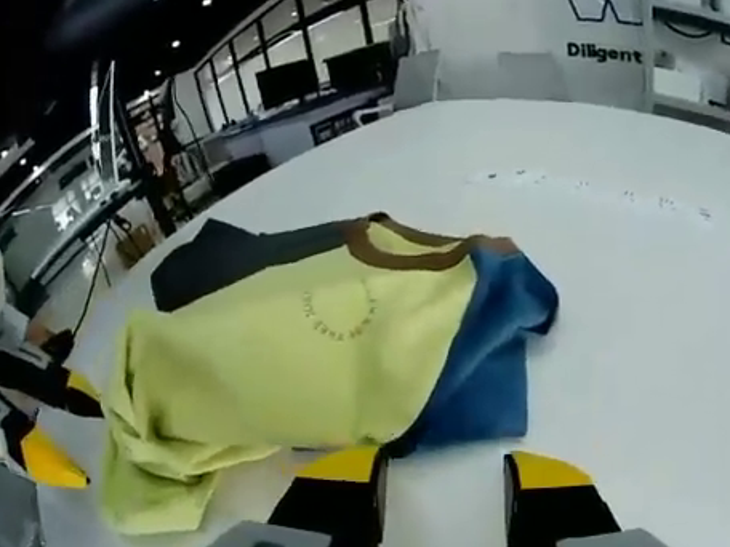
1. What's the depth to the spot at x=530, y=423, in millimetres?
121 mm
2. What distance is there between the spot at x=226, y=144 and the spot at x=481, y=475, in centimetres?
308.4 cm
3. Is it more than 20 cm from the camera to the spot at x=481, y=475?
no
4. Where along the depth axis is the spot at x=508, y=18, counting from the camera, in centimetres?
173.4 cm
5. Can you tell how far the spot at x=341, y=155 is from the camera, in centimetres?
58.3 cm
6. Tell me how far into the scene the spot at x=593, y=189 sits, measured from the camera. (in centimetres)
26.8 cm
